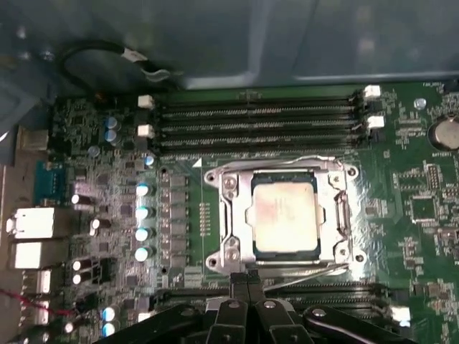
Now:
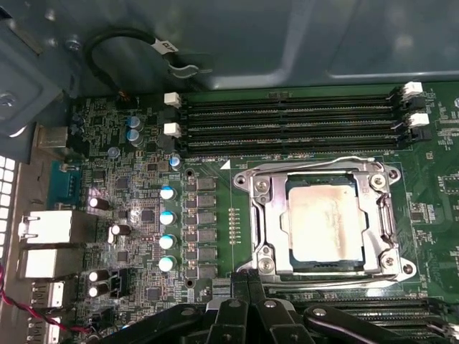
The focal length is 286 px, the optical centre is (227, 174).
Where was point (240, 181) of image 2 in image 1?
[211, 178]
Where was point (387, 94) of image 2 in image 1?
[350, 96]
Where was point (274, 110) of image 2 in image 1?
[243, 111]
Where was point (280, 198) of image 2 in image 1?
[246, 195]
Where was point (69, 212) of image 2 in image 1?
[52, 209]
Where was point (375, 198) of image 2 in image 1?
[333, 194]
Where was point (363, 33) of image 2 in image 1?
[320, 42]
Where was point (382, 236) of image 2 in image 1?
[338, 229]
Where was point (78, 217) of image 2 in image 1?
[61, 213]
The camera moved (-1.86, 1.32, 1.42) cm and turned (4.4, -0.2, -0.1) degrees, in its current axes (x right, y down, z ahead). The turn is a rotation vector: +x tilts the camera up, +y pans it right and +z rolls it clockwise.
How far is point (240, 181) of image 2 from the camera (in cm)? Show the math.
In image 1: (211, 178)
Lens distortion: small
With the camera's turn undone = (211, 178) rotated by (-4.4, 0.2, 0.1) degrees = (212, 200)
Parallax in x = 212 − 240 = -28 px
Pixels from centre = 212 − 227 = -15 px
Depth = (focal length × move right − pixels from centre × move ahead) / parallax = (286 × (-1.86) − (-15) × 1.42) / (-28) = (-531.96 − (-21.3)) / (-28) = -510.66 / (-28) = 18.2 cm
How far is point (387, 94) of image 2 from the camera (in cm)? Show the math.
In image 1: (350, 96)
Lens distortion: small
With the camera's turn undone = (350, 96) rotated by (-4.4, 0.2, 0.1) degrees = (349, 119)
Parallax in x = 349 − 387 = -38 px
Pixels from centre = 349 − 227 = 122 px
Depth = (focal length × move right − pixels from centre × move ahead) / parallax = (286 × (-1.86) − 122 × 1.42) / (-38) = (-531.96 − 173.24) / (-38) = -705.2 / (-38) = 18.6 cm
